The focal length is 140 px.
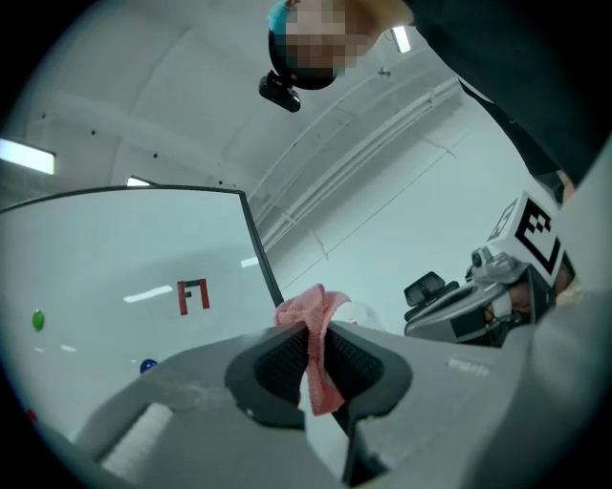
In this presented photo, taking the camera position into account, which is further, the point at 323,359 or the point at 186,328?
the point at 186,328

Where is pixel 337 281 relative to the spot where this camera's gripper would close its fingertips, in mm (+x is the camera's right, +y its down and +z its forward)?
(403, 421, 1964)

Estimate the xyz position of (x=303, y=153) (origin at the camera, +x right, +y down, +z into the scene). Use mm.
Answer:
(-96, -1665, 2217)

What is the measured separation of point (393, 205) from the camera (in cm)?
180.8

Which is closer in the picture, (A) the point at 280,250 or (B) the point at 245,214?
(B) the point at 245,214

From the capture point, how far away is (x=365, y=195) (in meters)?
2.07

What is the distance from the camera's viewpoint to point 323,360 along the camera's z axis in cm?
9.4

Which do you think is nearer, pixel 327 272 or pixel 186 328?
pixel 186 328

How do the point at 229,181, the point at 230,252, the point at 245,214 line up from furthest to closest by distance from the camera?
1. the point at 229,181
2. the point at 245,214
3. the point at 230,252

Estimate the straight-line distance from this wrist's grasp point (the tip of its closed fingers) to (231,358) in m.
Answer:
0.07

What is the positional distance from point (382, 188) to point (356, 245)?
0.97m

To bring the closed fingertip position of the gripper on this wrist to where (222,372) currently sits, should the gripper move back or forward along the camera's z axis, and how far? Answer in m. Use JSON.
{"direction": "back", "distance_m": 0.059}

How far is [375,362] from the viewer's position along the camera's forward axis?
6.3 centimetres

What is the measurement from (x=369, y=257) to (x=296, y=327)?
6.456ft

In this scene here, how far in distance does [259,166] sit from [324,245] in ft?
5.75

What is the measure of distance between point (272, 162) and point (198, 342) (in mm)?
2669

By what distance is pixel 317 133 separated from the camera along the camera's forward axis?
6.649 ft

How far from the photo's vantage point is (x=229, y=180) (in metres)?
2.10

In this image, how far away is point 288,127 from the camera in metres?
1.88

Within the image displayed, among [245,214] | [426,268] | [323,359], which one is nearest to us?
[323,359]

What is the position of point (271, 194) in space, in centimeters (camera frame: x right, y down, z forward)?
(-72.2, -104.5, 258.1)

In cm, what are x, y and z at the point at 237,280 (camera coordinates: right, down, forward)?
(-14.3, 6.3, 26.8)

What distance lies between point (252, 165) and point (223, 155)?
1.664 feet

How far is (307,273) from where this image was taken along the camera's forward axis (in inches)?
94.33

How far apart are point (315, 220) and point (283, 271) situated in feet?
3.74

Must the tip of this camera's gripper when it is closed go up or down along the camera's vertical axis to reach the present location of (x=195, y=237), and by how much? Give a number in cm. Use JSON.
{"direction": "up", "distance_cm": 8.0}

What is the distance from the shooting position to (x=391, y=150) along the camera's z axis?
1.91 metres
